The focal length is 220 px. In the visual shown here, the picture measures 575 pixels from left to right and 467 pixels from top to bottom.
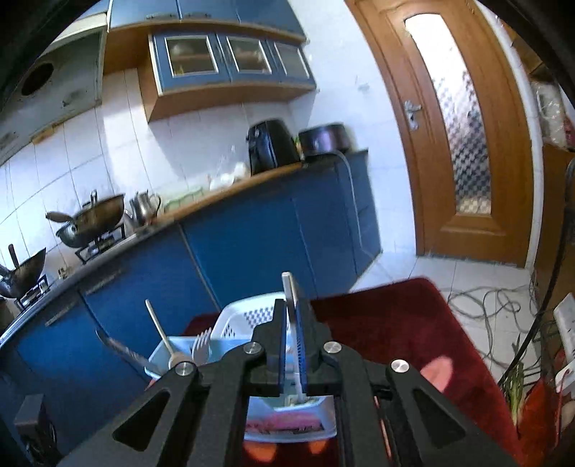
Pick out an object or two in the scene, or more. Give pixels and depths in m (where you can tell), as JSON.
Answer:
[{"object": "white chopstick", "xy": [289, 287]}, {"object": "fork", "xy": [201, 346], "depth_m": 0.189}]

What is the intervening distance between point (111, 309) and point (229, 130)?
1.166m

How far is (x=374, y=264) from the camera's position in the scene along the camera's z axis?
58.48 inches

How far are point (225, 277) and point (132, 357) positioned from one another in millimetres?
566

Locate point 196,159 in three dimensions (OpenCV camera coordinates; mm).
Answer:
(-511, -500, 1076)

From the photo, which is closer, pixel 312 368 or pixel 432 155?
pixel 312 368

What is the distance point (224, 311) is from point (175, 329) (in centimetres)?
39.5

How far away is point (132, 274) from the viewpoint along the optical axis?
51.1 centimetres

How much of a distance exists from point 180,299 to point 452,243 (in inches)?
59.88

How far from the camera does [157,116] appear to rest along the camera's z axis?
830 mm

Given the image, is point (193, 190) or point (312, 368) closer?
point (312, 368)

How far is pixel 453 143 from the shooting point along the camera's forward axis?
2.913 feet

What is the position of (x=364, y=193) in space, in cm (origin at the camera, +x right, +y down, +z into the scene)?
(49.5, -36.5, 133.8)

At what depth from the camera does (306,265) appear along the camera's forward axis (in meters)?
1.011

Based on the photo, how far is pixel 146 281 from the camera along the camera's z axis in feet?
1.779

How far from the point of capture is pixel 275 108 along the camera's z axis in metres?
1.396

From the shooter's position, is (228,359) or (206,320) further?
(206,320)

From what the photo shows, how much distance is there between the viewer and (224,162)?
3.248 feet
